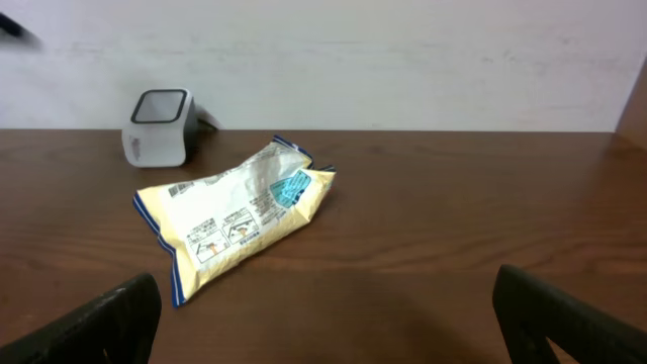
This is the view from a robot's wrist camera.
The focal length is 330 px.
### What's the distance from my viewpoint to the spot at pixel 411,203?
408 millimetres

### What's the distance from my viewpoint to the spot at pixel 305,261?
326 millimetres

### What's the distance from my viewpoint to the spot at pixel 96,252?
337 millimetres

